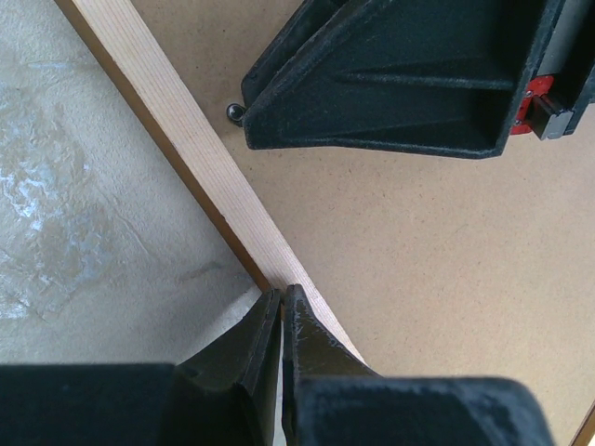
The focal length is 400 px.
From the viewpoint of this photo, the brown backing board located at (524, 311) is 245 millimetres away.
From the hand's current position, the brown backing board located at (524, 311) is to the right.
